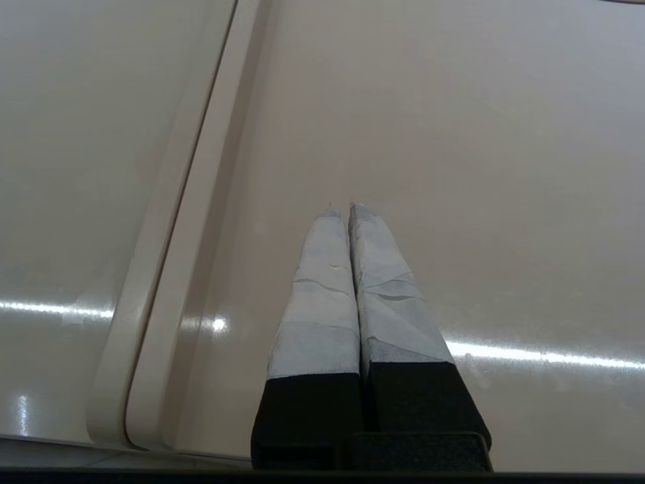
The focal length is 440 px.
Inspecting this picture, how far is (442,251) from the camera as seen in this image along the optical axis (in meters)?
0.243

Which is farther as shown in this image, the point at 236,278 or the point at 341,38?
the point at 341,38

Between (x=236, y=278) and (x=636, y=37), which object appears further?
(x=636, y=37)

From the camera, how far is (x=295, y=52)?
0.319 metres

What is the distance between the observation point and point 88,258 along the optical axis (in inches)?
9.33

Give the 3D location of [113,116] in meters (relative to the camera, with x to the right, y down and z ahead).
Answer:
(-0.140, -0.084, 0.287)

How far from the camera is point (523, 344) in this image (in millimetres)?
218

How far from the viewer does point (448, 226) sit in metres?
0.250

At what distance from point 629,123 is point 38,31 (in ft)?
1.399

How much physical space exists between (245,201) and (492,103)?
0.577 feet

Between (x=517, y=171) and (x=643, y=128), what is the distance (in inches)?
3.65

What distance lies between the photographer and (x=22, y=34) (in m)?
0.328

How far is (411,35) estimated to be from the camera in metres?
0.329

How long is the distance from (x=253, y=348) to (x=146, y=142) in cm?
15.3

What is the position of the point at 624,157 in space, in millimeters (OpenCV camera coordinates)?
(184, -51, 272)

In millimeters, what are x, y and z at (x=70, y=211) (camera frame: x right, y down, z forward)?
(-148, -18, 251)

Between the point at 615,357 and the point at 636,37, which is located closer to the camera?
the point at 615,357

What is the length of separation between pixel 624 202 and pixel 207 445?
0.861 feet

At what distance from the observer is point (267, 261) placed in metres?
0.240

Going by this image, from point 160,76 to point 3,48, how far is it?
0.422 ft

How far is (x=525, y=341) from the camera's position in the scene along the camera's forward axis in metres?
0.219
